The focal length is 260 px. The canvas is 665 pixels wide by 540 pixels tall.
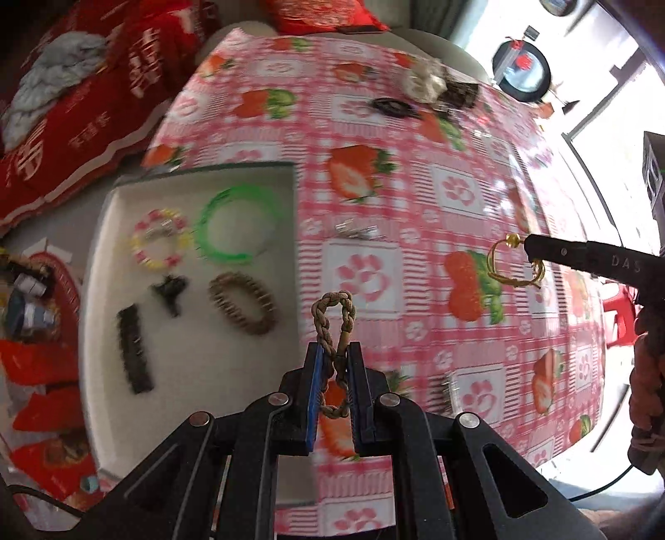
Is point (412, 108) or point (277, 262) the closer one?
point (277, 262)

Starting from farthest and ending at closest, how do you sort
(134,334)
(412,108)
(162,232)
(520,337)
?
(412,108), (520,337), (162,232), (134,334)

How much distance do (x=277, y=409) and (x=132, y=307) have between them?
204mm

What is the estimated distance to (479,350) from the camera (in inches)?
8.79

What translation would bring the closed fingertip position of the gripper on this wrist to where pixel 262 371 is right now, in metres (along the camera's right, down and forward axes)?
(-0.057, 0.034, 0.058)

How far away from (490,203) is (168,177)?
1.222 feet

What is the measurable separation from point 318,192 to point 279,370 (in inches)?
6.73

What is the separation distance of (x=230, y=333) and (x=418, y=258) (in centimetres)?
18.4

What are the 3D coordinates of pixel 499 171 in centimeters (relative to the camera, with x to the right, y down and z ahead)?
(24.5, -16.8, 29.9)

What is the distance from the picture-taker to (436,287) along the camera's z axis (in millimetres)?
234

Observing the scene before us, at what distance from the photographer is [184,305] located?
0.193m

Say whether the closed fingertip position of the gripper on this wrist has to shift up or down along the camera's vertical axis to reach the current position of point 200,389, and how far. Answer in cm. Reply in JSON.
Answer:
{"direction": "down", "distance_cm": 5.2}

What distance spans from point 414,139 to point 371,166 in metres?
0.090

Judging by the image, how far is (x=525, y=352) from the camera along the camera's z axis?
0.752 feet

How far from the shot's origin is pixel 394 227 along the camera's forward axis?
24.4 cm

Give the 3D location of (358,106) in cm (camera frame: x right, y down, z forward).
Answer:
(3.1, -24.5, 29.3)

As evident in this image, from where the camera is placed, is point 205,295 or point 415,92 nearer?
point 205,295

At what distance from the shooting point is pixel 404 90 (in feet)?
1.019

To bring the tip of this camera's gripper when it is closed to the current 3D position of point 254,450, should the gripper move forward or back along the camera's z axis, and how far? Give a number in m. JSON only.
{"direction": "back", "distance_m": 0.078}

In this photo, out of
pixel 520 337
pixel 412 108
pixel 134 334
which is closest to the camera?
pixel 134 334

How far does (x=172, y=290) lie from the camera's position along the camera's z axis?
0.185 meters

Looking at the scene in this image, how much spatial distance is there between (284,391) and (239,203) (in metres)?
0.193

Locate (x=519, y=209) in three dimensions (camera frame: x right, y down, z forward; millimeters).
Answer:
(260, -105, 284)

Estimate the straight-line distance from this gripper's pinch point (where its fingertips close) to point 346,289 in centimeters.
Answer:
9.8

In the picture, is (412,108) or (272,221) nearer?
(272,221)

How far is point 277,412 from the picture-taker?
6.9cm

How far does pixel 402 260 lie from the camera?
0.236m
